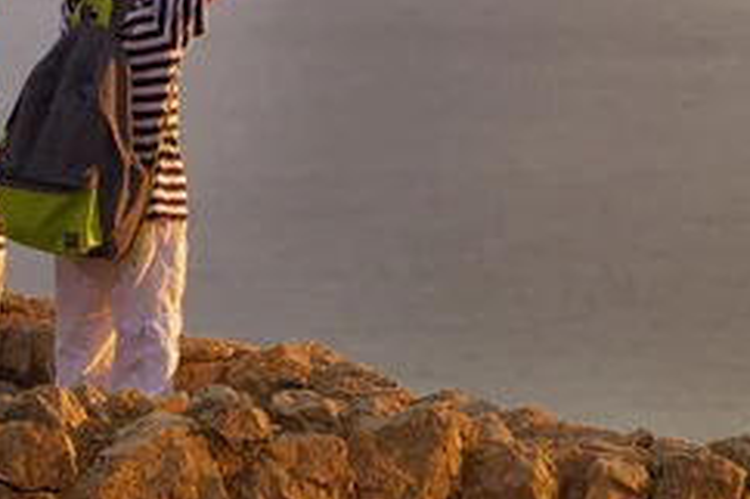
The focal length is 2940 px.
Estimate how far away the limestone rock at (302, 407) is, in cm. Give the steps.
Opposite edges: (268, 403), (346, 410)
True size: about 16.0 cm
Apparent size = sqrt((346 - 268)^2 + (410 - 403)^2) = 78 px
Distance = focal length * true size / apparent size = 2940 * 16.0 / 78 = 603.1 cm
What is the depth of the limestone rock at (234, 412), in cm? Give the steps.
Opposite edges: (189, 400), (272, 434)
True size: about 17.9 cm
Apparent size = sqrt((272 - 189)^2 + (434 - 400)^2) = 90 px
Distance = focal length * true size / apparent size = 2940 * 17.9 / 90 = 584.7 cm
